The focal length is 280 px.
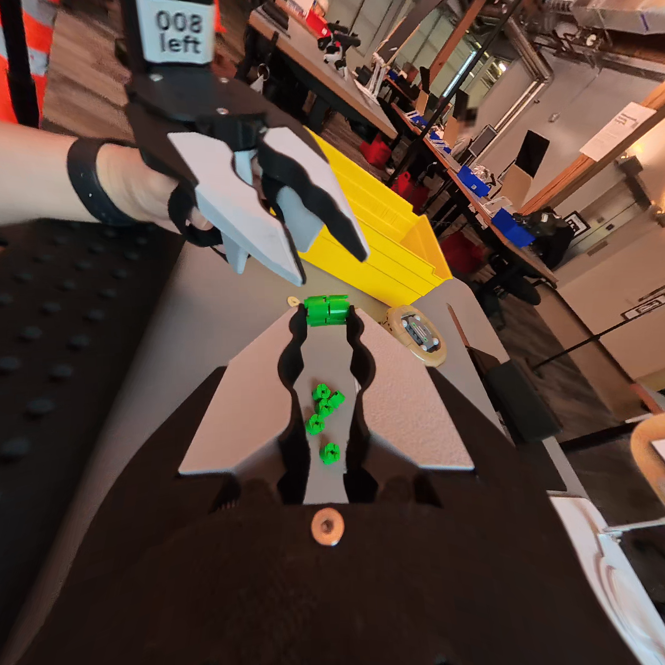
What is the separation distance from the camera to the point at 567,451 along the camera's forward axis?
159.8 cm

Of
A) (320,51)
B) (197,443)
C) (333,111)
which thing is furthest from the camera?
(333,111)

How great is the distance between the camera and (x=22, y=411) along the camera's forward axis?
0.480 ft

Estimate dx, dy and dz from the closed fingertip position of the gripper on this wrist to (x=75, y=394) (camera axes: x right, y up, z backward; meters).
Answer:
(-0.148, -0.049, -0.009)

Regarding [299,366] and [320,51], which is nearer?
[299,366]

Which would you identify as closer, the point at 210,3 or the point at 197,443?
the point at 197,443

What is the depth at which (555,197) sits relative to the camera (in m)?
2.841

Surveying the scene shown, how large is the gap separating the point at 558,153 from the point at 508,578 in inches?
280.84

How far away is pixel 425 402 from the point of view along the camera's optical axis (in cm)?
8.0

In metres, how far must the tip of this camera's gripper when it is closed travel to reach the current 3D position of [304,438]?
0.145

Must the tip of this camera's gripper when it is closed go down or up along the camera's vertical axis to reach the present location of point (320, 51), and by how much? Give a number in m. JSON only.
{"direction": "up", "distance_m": 1.620}

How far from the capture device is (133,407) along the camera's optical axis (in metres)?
0.193

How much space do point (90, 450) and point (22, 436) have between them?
1.19 inches

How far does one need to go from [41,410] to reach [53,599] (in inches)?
3.53

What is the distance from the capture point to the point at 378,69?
164.7cm

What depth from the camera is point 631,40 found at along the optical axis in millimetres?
4034

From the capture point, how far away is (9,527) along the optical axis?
0.404 ft

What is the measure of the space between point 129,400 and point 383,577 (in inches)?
8.36

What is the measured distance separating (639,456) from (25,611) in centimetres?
53.4

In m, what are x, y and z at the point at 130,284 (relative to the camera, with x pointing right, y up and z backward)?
(-0.159, 0.037, -0.219)

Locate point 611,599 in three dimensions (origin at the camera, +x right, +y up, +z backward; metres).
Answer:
(0.338, -0.323, -0.338)

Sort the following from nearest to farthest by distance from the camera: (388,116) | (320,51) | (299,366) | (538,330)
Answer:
(299,366) → (320,51) → (538,330) → (388,116)

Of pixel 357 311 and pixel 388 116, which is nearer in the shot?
pixel 357 311

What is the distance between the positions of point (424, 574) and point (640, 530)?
3427 mm

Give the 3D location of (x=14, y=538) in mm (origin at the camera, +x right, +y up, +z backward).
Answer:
(-139, -90, -122)

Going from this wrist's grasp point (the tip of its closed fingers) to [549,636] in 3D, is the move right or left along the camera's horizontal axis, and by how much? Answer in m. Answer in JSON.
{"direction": "right", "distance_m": 0.032}

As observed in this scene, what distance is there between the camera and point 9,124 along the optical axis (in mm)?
202
